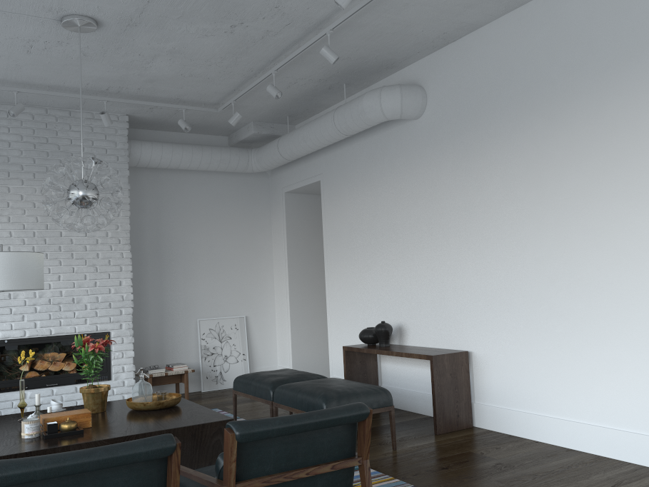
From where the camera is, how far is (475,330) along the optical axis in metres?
5.16

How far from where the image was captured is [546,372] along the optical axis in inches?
179

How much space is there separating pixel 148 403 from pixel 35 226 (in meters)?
3.03

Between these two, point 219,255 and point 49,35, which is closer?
point 49,35

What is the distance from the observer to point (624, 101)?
13.1ft

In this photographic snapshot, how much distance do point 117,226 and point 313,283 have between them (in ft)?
8.58

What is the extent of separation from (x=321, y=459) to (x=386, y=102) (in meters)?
3.71

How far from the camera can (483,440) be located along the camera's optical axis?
4718mm

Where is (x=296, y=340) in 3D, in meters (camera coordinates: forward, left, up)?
(8.10, 0.35, -1.25)

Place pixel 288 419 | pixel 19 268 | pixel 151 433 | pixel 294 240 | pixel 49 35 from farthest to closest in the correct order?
pixel 294 240, pixel 49 35, pixel 151 433, pixel 19 268, pixel 288 419

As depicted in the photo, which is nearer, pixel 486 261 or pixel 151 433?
pixel 151 433

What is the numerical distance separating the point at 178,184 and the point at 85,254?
161 centimetres

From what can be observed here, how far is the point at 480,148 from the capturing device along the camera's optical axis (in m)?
5.10

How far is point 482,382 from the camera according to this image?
16.8ft

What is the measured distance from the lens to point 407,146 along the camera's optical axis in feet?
19.5

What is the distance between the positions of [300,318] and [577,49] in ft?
16.2

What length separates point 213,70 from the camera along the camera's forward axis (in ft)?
19.0

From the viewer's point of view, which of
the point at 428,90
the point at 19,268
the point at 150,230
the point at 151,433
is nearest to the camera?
the point at 19,268

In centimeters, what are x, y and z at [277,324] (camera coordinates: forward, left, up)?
(839, 62, -107)

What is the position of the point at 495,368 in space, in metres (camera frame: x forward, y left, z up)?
(4.97, -1.35, -0.99)

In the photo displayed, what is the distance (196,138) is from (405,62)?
330 centimetres

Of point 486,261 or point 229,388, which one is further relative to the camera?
point 229,388

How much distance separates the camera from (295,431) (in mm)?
2534
